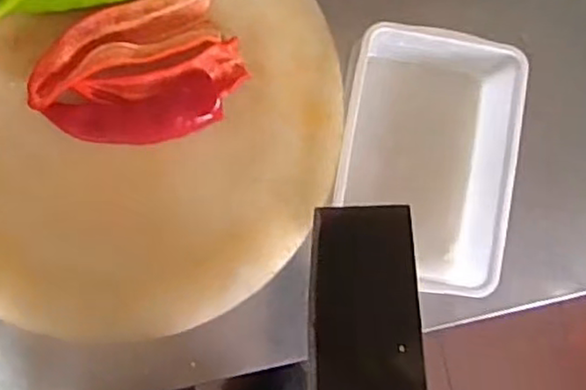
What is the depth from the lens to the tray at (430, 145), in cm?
69.8
